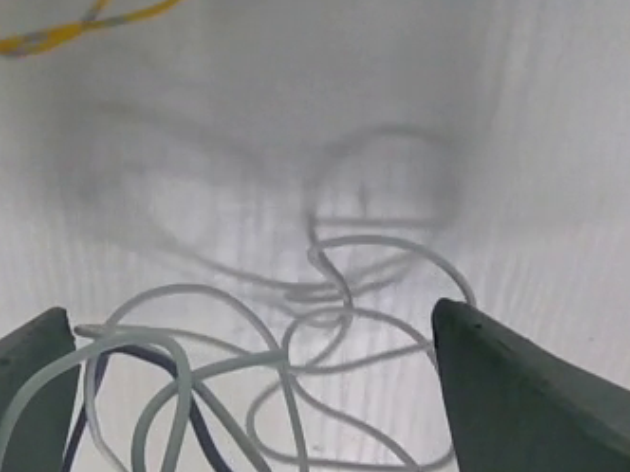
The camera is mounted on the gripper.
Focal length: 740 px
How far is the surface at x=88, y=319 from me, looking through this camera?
Somewhere near 17.7 cm.

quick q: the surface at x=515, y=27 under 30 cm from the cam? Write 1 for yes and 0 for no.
1

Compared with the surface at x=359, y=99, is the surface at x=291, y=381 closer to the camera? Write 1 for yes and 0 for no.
0

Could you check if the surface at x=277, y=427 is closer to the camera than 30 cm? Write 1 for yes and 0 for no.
1

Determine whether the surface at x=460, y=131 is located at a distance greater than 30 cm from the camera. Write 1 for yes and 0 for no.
0

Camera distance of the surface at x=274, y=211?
The depth is 15.8 cm.

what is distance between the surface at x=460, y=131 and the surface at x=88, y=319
The distance is about 9.8 cm.

